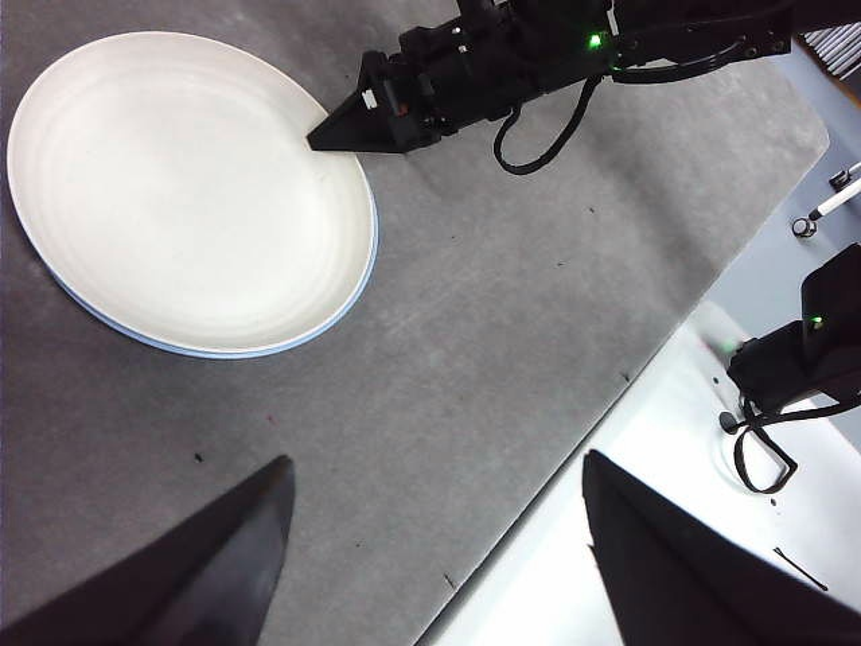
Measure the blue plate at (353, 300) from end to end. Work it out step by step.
Actual span: about 21.9 cm
Edges: (86, 44), (293, 346)
Span in pixels = sqrt((293 - 86)^2 + (346 - 44)^2) = 366 px
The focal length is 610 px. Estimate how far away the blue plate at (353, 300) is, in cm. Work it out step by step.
Depth = focal length * actual span / span in pixels = 610 * 21.9 / 366 = 36.5 cm
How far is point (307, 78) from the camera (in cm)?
48.3
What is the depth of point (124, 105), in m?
0.38
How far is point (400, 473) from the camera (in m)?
0.38
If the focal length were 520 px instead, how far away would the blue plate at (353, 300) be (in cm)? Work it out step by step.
Depth = focal length * actual span / span in pixels = 520 * 21.9 / 366 = 31.1 cm
